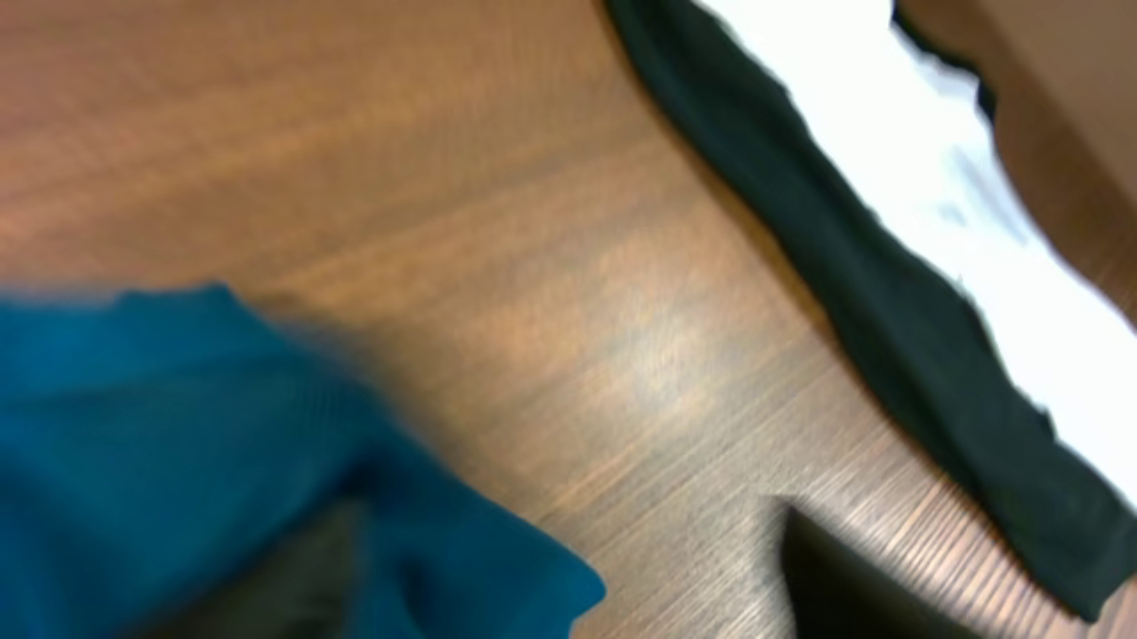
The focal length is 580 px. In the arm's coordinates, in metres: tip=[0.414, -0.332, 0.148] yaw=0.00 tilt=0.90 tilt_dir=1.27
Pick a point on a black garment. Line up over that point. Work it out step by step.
Black garment: at (910, 331)
Spot straight below the gripper: (431, 541)
Offset right in the picture ≈ 0.282 m
Offset up in the picture ≈ 0.128 m
Picture right, in the arm's axes = (cos(yaw), sin(yaw)) = (cos(0.00), sin(0.00)) = (1.000, 0.000)
Picture up, in the arm's axes = (-sin(yaw), cos(yaw)) = (0.000, 1.000)
Move = offset right * picture right + offset up * picture up = 0.282 * (1.000, 0.000) + 0.128 * (0.000, 1.000) = (0.282, 0.128) m
Goal = tip + move = (0.414, -0.332) + (0.282, 0.128) = (0.696, -0.204) m
Length of the move = sqrt(0.282^2 + 0.128^2) = 0.310 m
Lined up before moving (within 0.02 m)? 0.310 >= 0.02, so no
